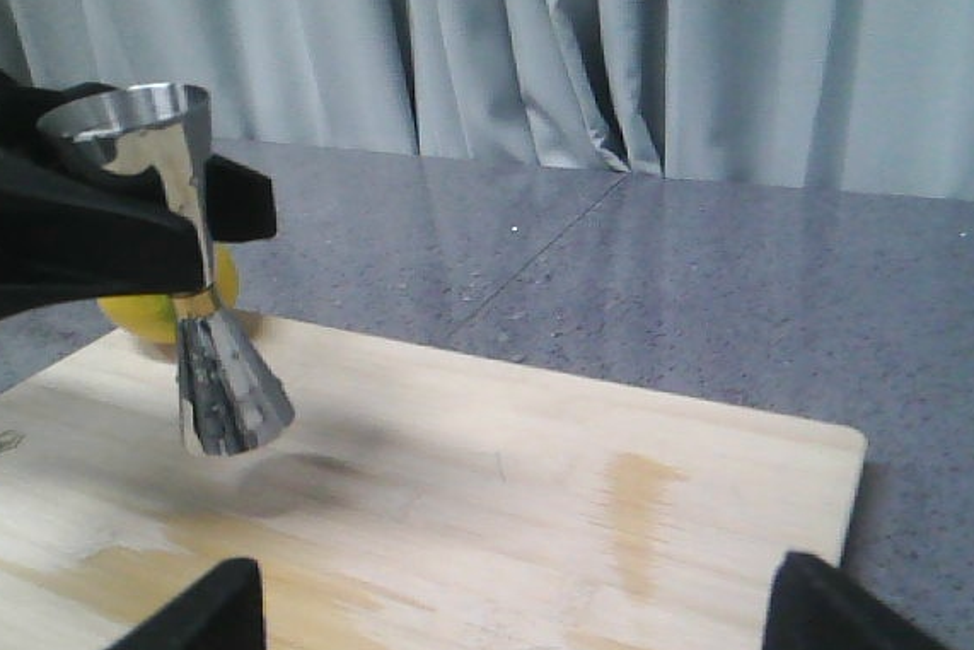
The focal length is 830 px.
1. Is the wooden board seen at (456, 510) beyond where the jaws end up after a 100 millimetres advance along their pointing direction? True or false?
true
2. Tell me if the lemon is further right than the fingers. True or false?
false
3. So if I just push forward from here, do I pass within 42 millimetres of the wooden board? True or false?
false
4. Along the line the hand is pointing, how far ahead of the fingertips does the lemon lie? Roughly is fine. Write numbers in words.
two hundred seventy-seven millimetres
